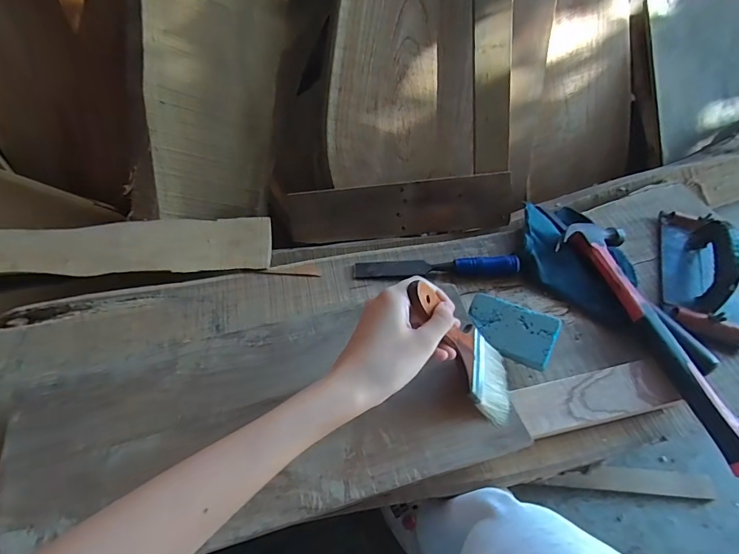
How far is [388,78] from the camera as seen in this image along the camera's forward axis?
0.583 meters

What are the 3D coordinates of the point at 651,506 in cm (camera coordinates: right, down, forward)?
(47.0, 38.3, 66.8)

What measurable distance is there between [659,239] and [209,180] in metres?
0.681

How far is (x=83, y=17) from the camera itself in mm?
508

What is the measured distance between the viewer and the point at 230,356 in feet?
1.398

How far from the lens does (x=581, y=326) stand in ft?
1.682

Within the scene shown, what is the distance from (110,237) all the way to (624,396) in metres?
0.675

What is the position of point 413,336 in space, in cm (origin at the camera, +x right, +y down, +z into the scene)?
(3.3, 4.5, 30.1)

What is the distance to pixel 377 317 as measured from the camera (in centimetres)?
29.7

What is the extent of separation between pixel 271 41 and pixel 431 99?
24.4 cm

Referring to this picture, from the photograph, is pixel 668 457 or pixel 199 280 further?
pixel 668 457

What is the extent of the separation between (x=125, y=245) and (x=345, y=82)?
38.3cm

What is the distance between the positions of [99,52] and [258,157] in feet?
0.762

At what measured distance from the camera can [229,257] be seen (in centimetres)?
55.4

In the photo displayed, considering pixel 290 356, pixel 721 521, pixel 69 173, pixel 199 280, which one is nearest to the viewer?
pixel 290 356

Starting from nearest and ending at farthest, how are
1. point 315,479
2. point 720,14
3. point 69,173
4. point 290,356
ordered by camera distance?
point 315,479, point 290,356, point 69,173, point 720,14

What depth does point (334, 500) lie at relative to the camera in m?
0.351

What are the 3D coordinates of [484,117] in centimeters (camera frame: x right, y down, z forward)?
(17.4, -24.0, 60.5)

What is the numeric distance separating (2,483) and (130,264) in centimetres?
27.4

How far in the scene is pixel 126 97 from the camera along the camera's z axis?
537 millimetres

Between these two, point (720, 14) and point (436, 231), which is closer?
point (436, 231)

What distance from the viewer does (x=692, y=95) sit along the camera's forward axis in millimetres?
770

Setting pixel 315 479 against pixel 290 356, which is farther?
pixel 290 356
